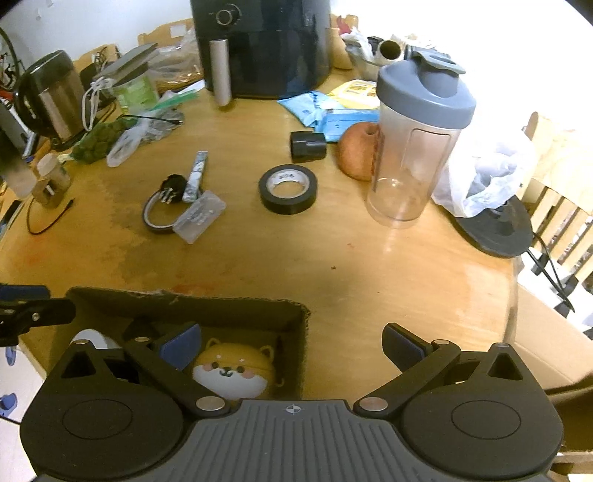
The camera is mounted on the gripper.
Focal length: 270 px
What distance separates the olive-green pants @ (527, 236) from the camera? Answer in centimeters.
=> no olive-green pants in view
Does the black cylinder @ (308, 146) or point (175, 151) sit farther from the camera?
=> point (175, 151)
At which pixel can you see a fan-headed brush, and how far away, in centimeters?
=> no fan-headed brush in this image
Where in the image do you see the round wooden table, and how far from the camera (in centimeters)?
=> (352, 259), 29.5cm
